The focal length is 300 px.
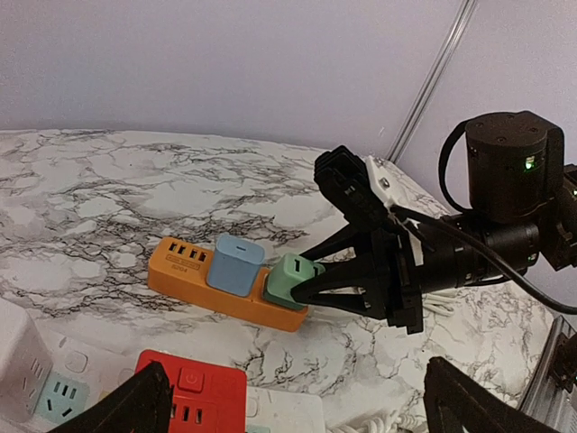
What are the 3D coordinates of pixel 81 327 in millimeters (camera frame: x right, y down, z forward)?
(-181, 89, 206)

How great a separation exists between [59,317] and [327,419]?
0.820ft

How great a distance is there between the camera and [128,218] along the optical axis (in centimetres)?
33.2

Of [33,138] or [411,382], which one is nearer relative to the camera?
[411,382]

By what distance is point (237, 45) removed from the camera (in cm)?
52.9

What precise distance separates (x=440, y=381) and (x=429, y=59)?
97.7 cm

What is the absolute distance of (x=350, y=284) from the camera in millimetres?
218

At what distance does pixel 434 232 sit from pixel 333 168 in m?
0.096

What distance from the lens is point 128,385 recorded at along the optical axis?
73 mm

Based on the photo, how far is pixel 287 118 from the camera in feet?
2.299

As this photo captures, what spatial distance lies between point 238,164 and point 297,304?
0.345 meters

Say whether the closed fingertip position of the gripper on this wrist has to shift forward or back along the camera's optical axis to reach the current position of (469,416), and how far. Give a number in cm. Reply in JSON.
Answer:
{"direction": "back", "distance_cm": 3.2}

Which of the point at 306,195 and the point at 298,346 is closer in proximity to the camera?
the point at 298,346

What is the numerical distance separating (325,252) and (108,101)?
0.494m

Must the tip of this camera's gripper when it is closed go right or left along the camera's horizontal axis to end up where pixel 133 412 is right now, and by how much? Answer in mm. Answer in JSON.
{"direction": "left", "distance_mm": 47}

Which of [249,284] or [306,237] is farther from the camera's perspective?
[306,237]

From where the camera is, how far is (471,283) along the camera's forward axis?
209mm

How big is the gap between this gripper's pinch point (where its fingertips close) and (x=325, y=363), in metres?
0.203

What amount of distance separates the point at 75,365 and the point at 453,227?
0.916 feet

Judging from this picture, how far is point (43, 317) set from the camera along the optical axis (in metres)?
0.193

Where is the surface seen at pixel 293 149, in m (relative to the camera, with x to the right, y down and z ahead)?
(-0.001, -0.174, 0.711)

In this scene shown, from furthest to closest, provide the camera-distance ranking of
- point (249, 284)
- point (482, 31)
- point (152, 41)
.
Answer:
point (482, 31)
point (152, 41)
point (249, 284)

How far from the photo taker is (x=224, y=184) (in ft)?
1.556

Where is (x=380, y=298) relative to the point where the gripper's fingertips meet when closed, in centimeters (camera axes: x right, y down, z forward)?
(6.2, 0.2, 11.9)

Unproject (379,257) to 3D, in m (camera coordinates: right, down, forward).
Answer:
(0.060, 0.025, 0.209)

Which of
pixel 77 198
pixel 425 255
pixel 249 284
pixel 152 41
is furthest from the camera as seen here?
pixel 152 41

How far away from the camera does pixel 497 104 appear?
0.690 metres
